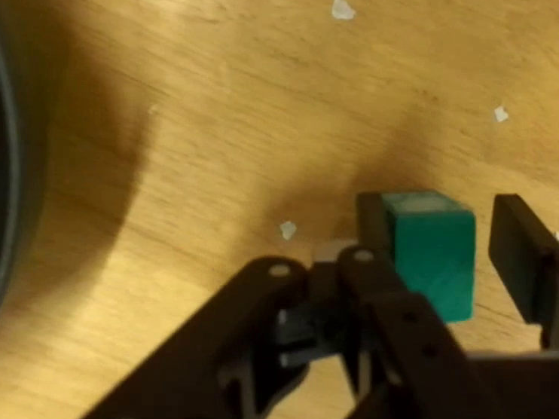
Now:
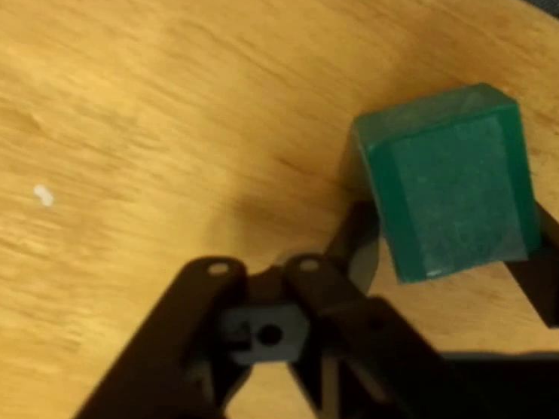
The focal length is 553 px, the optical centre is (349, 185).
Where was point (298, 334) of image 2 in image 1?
on the gripper
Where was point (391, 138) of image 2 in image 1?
moved
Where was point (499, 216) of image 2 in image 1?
moved
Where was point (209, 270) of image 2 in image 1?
on the gripper
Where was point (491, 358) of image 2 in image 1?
on the gripper
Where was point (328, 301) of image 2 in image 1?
on the gripper
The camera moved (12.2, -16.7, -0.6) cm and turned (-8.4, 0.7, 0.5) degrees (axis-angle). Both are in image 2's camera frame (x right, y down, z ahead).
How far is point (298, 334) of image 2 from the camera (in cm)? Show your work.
Match in image 1: it moves with the camera, so can't triangulate
Estimated depth ≈ 11.6 cm
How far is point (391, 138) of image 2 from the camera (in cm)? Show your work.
Match in image 1: it moved, so can't triangulate
Estimated depth ≈ 13.2 cm
